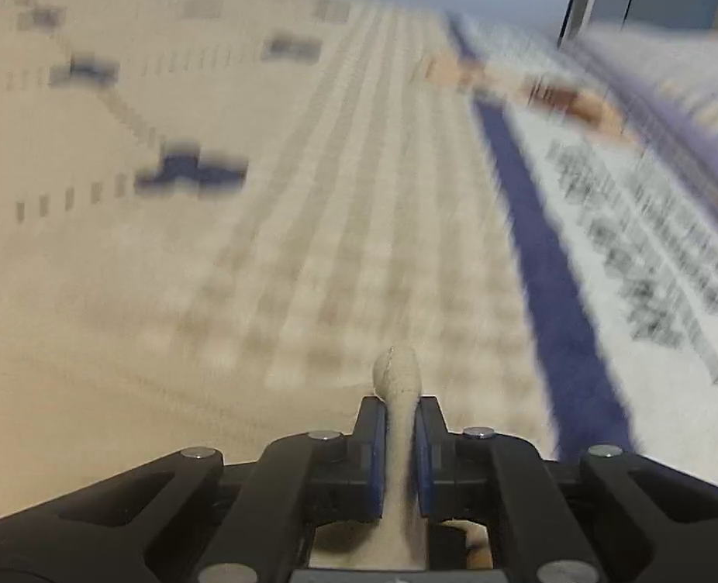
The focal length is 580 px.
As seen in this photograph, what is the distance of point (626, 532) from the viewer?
0.063 meters

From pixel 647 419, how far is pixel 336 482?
0.153 meters

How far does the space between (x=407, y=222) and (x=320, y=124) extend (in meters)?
0.134

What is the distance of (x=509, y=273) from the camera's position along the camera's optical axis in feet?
0.877

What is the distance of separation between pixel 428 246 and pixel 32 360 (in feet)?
0.600

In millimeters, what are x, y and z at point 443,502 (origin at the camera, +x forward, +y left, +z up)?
(93, -14, -36)

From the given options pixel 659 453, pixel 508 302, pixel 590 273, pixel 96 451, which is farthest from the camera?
pixel 590 273

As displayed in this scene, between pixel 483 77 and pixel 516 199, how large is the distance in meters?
0.294

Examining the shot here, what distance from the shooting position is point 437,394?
195 millimetres

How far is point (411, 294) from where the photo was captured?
24.1cm

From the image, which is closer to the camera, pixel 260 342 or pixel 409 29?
pixel 260 342

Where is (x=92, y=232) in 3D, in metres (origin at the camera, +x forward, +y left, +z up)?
(0.243, 0.122, 0.026)

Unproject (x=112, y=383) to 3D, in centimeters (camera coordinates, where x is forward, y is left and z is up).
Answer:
(17.2, 8.0, -3.0)

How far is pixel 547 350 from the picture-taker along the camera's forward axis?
0.224 meters

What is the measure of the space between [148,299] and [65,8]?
61.0cm

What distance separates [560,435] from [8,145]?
339 mm

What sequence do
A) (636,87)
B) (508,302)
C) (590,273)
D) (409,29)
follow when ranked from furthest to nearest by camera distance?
(409,29) → (636,87) → (590,273) → (508,302)

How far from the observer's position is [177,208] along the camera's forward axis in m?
0.269

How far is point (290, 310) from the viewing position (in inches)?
8.61

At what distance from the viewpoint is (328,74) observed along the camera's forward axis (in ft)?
1.599

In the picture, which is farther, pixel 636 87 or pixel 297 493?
pixel 636 87

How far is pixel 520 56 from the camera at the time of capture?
72.1cm

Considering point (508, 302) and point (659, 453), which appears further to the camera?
point (508, 302)
